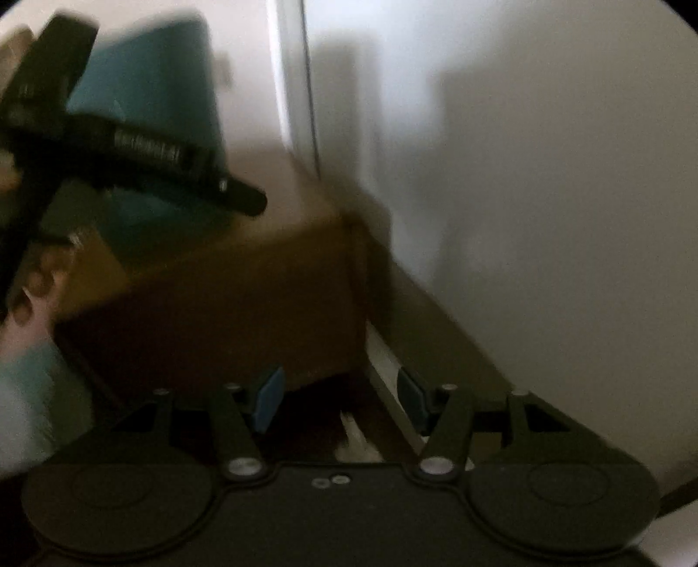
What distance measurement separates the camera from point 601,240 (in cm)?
20.1

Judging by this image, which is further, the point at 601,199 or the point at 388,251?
the point at 388,251

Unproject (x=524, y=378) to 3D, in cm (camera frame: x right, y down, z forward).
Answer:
(20.5, 8.8, 33.6)

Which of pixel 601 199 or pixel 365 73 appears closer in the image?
pixel 601 199

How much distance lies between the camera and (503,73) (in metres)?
0.21

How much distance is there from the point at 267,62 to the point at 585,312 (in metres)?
0.70

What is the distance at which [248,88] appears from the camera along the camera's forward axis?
590 mm

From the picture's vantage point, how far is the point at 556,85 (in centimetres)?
17.8

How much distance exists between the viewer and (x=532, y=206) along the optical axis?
256mm

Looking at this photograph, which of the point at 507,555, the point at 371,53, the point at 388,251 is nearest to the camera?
the point at 507,555

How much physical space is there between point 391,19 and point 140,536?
459 mm

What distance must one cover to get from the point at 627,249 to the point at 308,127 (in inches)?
24.89

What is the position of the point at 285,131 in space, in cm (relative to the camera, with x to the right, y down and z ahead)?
(-12.4, -36.7, 66.4)

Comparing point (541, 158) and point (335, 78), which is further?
point (335, 78)

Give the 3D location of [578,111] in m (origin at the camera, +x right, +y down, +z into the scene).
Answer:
(0.172, -0.138, 0.172)

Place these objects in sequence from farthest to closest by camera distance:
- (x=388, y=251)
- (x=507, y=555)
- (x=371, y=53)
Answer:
(x=388, y=251) > (x=371, y=53) > (x=507, y=555)

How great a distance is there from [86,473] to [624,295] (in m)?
0.31

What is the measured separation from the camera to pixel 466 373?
0.45 metres

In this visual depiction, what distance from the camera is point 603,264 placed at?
20.5 cm

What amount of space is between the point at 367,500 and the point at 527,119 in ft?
0.95

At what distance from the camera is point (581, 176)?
0.20m

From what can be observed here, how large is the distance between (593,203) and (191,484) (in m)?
0.28

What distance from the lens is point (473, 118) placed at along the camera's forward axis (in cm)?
27.2
